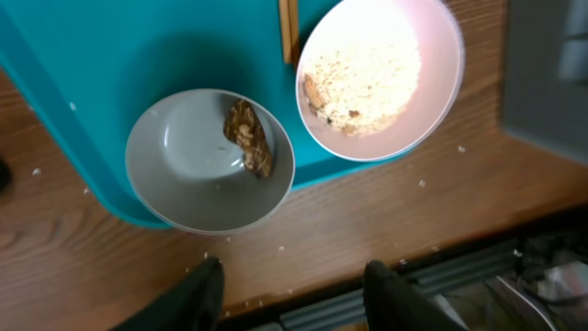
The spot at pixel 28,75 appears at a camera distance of 0.207 meters.
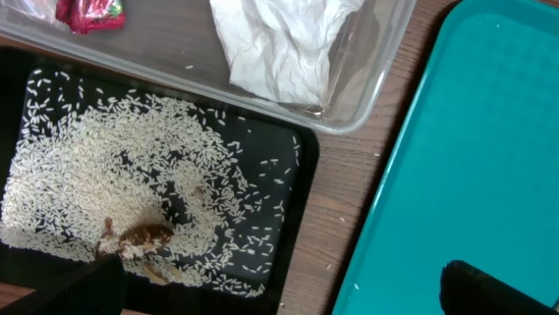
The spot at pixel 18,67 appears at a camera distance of 0.285 meters.
